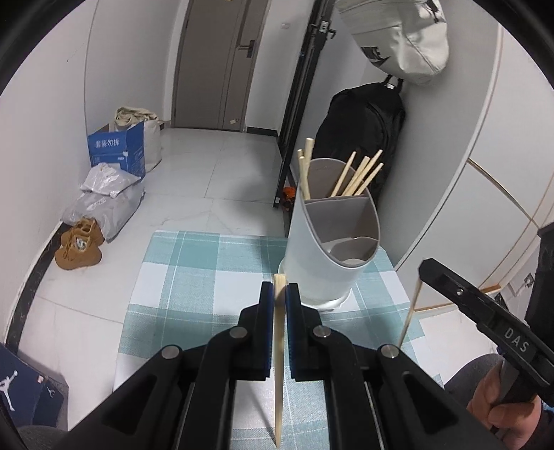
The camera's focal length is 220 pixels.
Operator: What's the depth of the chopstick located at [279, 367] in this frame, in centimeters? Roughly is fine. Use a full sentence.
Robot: The chopstick located at [279, 367] is at a depth of 11 cm.
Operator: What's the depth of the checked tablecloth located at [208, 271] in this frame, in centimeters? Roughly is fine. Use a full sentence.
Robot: The checked tablecloth located at [208, 271] is at a depth of 30 cm.
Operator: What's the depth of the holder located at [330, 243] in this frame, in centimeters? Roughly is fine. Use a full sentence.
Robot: The holder located at [330, 243] is at a depth of 24 cm.
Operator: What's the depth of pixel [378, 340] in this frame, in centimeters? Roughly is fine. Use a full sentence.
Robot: Pixel [378, 340] is at a depth of 26 cm.
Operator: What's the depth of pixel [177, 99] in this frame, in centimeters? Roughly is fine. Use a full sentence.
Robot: Pixel [177, 99] is at a depth of 193 cm.
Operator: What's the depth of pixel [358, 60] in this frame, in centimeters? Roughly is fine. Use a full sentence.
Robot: Pixel [358, 60] is at a depth of 64 cm.
